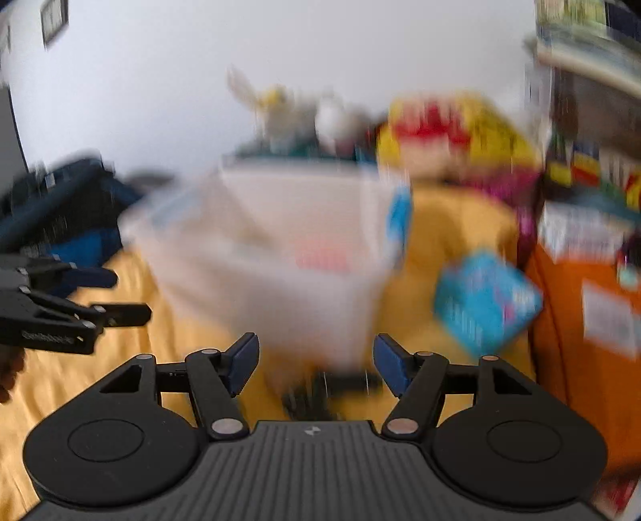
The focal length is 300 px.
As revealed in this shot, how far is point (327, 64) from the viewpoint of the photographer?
55.4 centimetres

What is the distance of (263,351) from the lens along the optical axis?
30.2 centimetres

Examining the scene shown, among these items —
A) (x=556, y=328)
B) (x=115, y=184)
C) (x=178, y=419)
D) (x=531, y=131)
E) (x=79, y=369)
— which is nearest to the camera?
(x=178, y=419)

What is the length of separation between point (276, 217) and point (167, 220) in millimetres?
143

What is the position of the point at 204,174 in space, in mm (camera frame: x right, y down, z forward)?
(-156, -128, 374)

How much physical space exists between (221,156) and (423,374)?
88.2 centimetres

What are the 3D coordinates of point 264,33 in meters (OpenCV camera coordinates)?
(-0.128, -0.558, 0.539)

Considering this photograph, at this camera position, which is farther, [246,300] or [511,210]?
[511,210]

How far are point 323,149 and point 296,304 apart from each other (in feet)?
1.423

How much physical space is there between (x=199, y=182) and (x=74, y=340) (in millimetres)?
275

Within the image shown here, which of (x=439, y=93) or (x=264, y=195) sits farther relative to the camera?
(x=439, y=93)

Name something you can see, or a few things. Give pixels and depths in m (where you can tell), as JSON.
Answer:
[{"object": "dark blue bag", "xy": [60, 213]}, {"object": "blue booklet", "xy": [485, 301], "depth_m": 0.264}, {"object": "dark toy", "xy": [329, 389], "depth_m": 0.254}, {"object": "orange box", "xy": [589, 329]}]

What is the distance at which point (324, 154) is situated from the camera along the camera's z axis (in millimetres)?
548

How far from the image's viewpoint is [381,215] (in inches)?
12.93

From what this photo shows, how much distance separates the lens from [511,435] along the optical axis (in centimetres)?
4.6

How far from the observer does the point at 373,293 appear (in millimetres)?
219

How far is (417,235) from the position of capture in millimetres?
379

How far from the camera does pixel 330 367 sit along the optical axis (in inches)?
10.78
